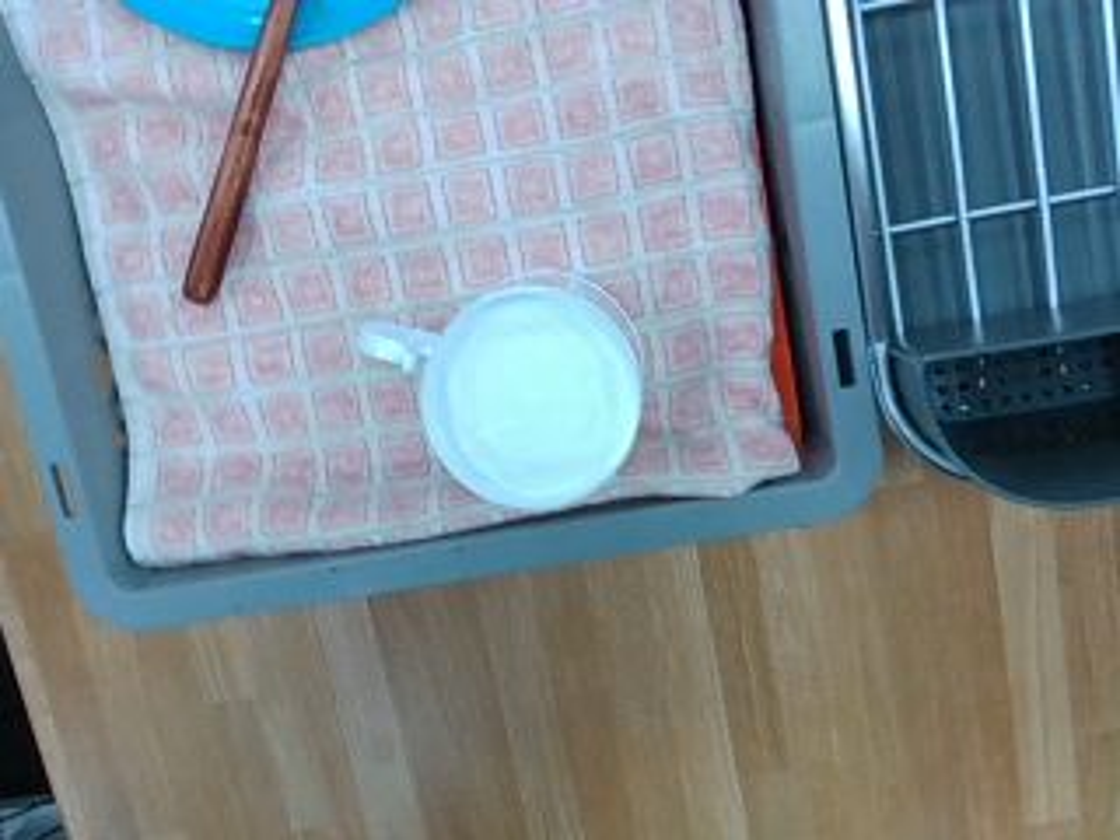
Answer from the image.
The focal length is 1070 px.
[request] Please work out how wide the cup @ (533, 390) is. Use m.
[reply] 0.067 m
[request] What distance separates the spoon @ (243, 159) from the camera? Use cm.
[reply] 37.6 cm
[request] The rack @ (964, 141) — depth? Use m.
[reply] 0.428 m
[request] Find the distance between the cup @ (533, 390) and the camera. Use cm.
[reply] 32.1 cm
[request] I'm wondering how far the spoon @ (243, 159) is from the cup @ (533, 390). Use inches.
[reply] 5.7 in
